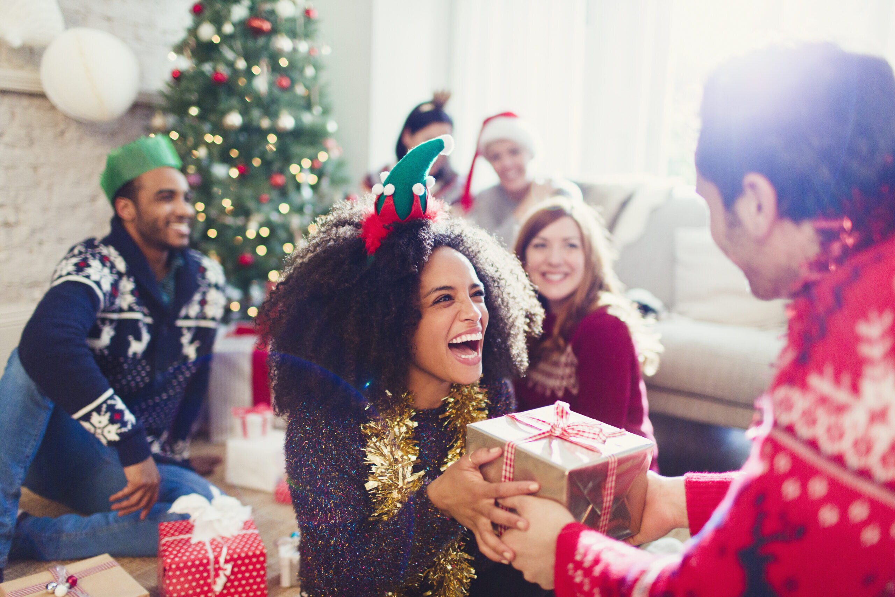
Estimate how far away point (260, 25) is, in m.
3.43
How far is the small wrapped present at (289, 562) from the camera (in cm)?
191.7
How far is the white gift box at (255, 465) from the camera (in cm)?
257.6
